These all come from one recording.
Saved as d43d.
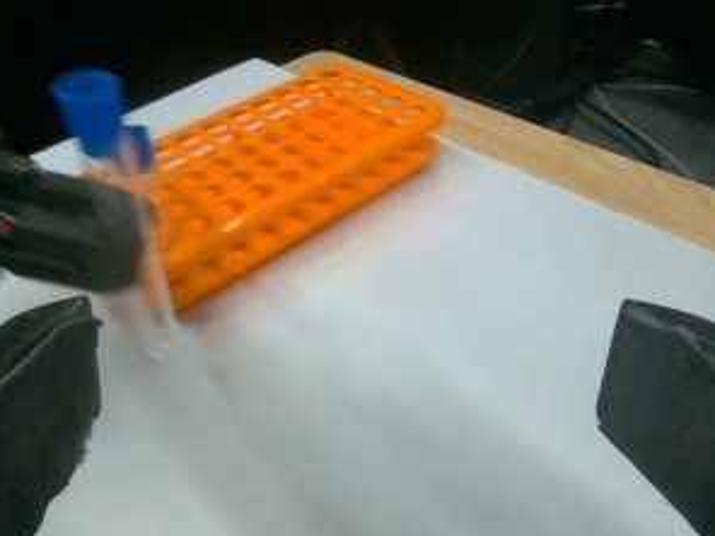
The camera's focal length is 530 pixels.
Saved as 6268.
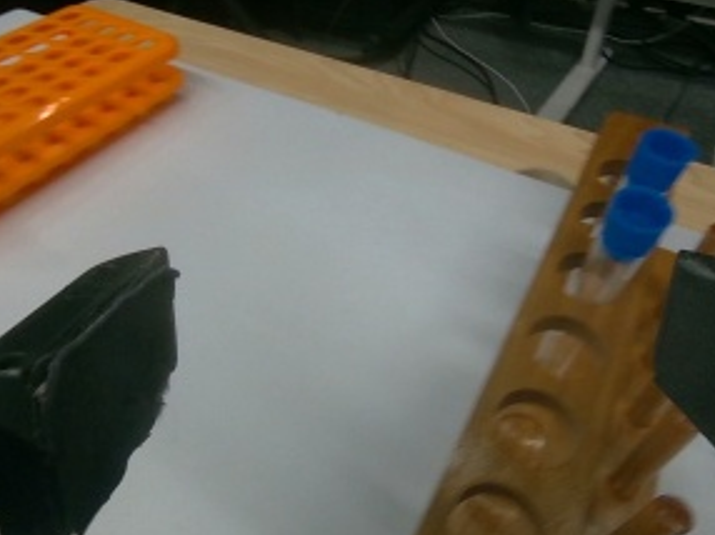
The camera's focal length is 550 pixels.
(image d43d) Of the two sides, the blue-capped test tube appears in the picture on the left.
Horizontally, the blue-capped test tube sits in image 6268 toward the right.
